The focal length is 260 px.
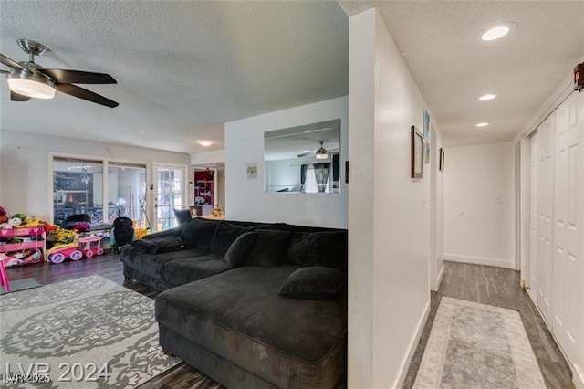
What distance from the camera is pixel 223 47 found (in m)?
2.01

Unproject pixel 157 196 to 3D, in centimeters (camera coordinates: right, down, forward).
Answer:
(-360, 6, 697)

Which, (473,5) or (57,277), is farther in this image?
(57,277)

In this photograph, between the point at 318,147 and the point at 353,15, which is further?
the point at 318,147

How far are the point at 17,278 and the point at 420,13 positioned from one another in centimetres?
586

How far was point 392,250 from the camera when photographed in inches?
63.8

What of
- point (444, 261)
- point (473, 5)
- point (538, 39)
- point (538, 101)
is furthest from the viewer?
point (444, 261)

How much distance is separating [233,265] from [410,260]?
5.79 feet

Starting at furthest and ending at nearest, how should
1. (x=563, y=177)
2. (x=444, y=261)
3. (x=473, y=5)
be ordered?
(x=444, y=261), (x=563, y=177), (x=473, y=5)

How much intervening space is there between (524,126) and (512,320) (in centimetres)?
255

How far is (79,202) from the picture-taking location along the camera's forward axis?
578 cm

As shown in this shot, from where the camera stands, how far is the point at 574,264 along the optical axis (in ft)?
6.39

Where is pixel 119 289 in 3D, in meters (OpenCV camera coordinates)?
(-2.29, 1.26, 3.47)

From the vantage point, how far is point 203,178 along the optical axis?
8.47 m

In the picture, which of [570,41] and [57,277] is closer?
[570,41]

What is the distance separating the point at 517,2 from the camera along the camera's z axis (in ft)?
4.19

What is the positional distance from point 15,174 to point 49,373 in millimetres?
4782

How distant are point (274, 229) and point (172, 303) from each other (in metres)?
1.49

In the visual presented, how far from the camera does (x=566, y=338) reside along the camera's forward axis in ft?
6.73

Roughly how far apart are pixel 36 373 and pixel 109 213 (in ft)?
16.4

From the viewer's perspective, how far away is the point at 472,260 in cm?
486

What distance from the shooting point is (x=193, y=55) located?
7.04 ft

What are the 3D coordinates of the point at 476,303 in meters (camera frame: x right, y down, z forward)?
(2.18, 1.28, 3.07)
